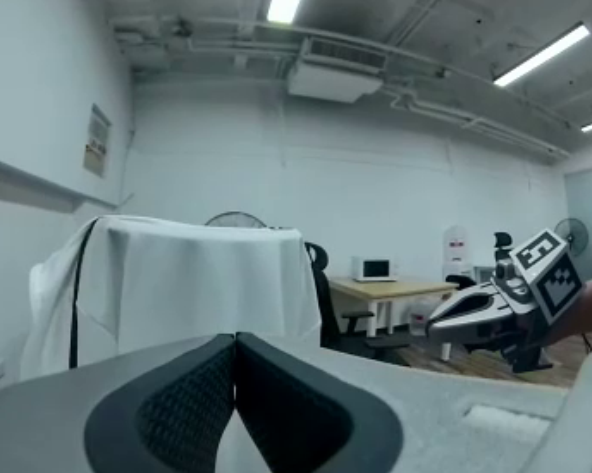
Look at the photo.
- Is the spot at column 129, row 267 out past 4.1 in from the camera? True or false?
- True.
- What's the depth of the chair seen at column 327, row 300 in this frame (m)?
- Roughly 1.578 m from the viewpoint.
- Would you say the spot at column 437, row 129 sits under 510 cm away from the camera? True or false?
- True.
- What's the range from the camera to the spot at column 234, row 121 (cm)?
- That's 268.7 cm.
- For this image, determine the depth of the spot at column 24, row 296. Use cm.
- I'd say 102.2 cm.
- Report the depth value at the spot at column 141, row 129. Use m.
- Somewhere near 2.361 m.
